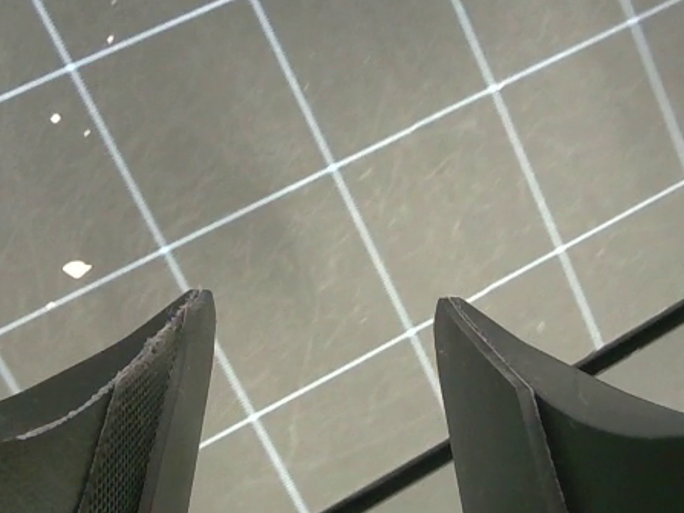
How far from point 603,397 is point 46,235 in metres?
0.306

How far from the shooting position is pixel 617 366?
0.392 meters

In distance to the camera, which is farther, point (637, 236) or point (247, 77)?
point (637, 236)

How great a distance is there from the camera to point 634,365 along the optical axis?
39.4 cm

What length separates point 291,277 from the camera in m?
0.346

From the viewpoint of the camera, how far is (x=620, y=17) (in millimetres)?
369

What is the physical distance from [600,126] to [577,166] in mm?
29

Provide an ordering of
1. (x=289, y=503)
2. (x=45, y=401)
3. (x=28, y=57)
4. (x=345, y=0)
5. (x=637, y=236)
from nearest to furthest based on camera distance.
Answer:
(x=45, y=401)
(x=28, y=57)
(x=345, y=0)
(x=289, y=503)
(x=637, y=236)

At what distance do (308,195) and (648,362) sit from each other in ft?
0.816

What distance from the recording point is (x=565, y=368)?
0.316ft

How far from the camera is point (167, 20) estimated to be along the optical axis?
0.318 meters

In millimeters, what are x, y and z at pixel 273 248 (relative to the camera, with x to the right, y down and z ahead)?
(-39, -5, 342)

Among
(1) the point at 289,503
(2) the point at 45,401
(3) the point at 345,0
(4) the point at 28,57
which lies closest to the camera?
(2) the point at 45,401

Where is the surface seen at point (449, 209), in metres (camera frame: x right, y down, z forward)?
(0.064, -0.029, 0.361)

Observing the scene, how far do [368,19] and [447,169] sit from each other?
0.098m

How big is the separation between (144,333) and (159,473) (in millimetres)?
26

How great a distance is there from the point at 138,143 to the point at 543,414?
29.2 centimetres

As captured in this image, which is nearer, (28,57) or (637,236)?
(28,57)

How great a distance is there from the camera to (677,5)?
0.376m

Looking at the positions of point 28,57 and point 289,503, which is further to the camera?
point 289,503

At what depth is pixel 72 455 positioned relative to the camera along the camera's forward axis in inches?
2.72

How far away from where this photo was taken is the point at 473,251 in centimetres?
36.7

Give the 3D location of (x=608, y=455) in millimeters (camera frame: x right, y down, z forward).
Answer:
(26, 19, 59)
